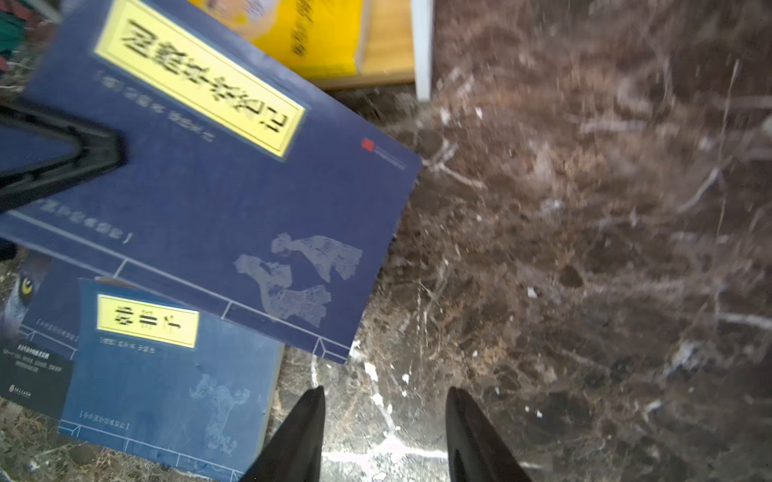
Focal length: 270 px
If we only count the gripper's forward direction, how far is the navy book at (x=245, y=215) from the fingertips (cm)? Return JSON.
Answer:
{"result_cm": 7.7}
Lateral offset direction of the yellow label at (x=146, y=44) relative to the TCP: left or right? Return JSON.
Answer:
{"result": "left"}
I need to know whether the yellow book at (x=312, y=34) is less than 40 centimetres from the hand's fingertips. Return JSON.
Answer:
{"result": true}
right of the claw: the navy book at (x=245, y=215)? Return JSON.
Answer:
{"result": false}
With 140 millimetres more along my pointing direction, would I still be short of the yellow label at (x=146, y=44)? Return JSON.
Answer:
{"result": false}
